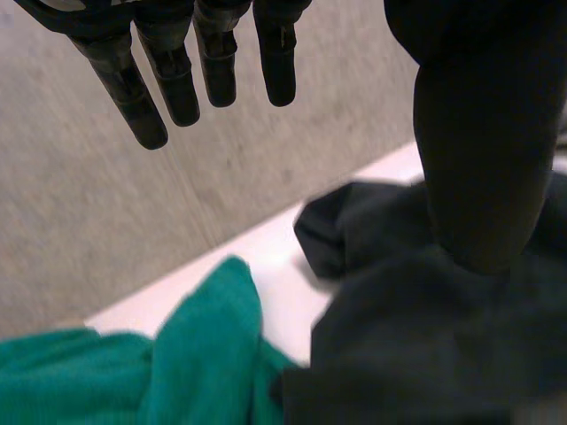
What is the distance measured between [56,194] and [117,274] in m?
0.18

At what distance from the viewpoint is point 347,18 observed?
79.5 cm

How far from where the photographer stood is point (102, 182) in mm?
613

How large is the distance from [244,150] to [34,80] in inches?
14.52

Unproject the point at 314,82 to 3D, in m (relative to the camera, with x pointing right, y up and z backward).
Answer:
(0.067, 0.298, -0.778)

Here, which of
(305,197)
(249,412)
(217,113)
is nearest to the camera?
(249,412)

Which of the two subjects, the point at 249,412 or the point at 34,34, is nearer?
the point at 249,412

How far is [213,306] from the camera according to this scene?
409 mm

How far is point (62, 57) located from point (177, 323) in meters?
0.49

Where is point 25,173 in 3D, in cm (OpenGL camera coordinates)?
(-42.1, 6.8, -56.0)

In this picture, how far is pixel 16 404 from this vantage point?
253 millimetres

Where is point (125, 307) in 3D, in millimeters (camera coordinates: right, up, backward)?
(-282, -164, -614)

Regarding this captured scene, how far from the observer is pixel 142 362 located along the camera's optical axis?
1.104 ft

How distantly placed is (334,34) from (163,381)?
2.520 feet

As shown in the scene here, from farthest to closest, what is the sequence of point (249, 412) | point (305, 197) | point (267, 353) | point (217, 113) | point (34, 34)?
point (305, 197) → point (217, 113) → point (34, 34) → point (267, 353) → point (249, 412)

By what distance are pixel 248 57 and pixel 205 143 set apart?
19.8 centimetres

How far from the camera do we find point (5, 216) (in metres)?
0.56

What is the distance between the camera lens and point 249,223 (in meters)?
0.75

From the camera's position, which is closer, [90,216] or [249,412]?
[249,412]

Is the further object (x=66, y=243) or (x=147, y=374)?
(x=66, y=243)

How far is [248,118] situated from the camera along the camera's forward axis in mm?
719

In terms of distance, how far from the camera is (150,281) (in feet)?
2.21

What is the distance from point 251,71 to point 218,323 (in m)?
0.53
